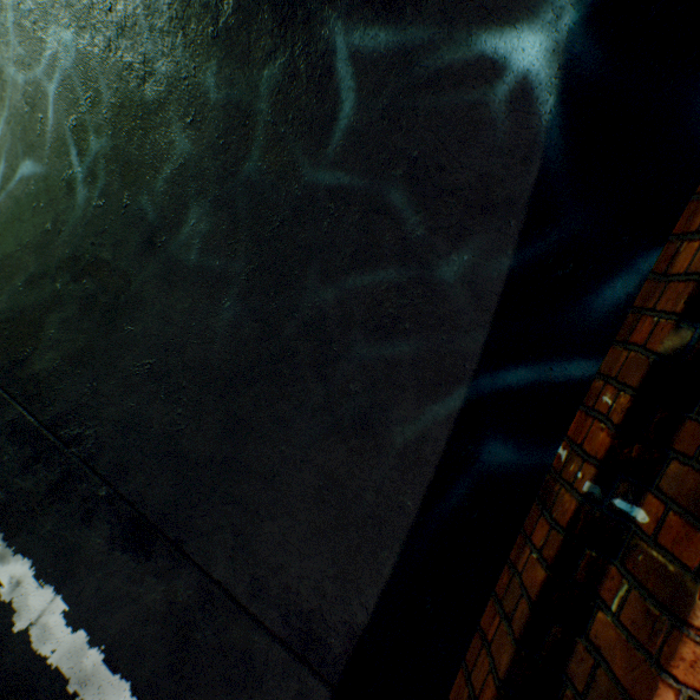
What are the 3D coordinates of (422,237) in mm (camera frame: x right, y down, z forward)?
(290, -449, 1508)

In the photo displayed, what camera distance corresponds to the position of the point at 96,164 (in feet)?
8.00

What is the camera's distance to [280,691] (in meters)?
1.28

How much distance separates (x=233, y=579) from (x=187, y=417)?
0.75 m

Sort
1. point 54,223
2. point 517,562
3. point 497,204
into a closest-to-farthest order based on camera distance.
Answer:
1. point 517,562
2. point 497,204
3. point 54,223

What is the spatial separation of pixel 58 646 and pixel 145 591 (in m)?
0.32

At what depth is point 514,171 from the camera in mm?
1305

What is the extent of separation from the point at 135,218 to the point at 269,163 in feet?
3.34

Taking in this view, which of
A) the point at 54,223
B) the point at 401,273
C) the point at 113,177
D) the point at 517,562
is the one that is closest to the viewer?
the point at 517,562

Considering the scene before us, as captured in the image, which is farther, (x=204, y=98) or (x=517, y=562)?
(x=204, y=98)

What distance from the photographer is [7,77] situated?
2807 mm

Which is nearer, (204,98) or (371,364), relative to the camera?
(371,364)

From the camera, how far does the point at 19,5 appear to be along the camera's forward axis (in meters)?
2.49

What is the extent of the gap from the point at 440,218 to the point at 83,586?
2046mm

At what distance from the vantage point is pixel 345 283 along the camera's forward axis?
1.68m

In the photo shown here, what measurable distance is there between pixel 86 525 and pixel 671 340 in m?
2.23

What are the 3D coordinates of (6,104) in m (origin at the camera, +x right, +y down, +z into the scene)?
(-2.56, -1.83, 2.87)

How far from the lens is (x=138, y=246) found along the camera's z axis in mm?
2249

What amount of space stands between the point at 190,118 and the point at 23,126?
178 cm

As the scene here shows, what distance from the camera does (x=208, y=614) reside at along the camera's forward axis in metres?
1.44

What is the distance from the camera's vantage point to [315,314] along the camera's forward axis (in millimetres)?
1734

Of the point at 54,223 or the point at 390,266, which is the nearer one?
the point at 390,266

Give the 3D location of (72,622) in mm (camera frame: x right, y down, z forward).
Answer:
(-1063, 1047, 1471)
